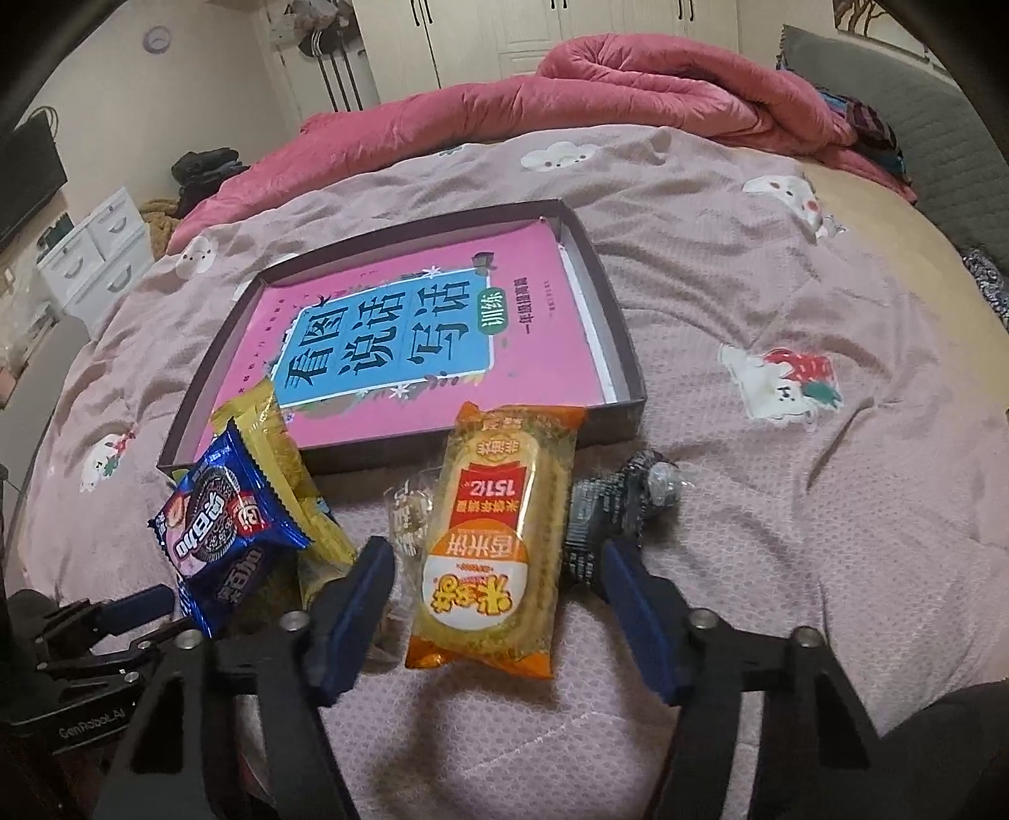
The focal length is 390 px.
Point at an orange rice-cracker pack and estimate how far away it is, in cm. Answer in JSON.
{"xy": [495, 530], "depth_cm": 12.0}
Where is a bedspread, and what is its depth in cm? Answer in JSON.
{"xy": [436, 120], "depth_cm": 50.9}
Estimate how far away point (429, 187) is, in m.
0.36
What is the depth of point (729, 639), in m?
0.06
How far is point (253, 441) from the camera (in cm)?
15.3
